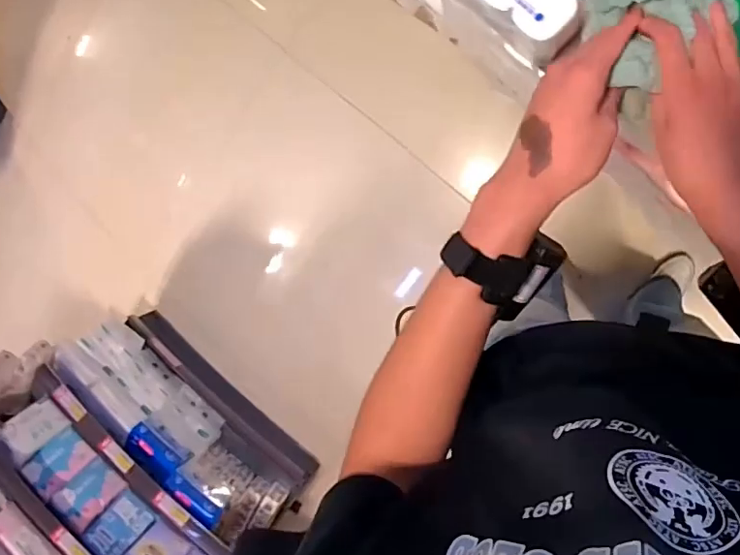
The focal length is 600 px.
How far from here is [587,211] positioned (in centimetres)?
140.7

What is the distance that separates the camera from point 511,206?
0.387m

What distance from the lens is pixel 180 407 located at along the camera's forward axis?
66.99 inches

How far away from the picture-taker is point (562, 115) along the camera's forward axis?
0.368m

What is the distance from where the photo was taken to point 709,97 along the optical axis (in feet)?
1.130

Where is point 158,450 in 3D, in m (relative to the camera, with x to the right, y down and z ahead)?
(-0.620, 0.442, 1.546)

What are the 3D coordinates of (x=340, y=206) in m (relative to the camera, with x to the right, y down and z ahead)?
(-0.097, -0.215, 1.840)

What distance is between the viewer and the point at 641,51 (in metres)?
0.360

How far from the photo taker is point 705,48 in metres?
0.347

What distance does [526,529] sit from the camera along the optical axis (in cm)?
28.2

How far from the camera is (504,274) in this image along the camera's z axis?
1.307 feet

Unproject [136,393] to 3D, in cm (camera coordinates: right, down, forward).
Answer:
(-70.9, 30.4, 163.7)
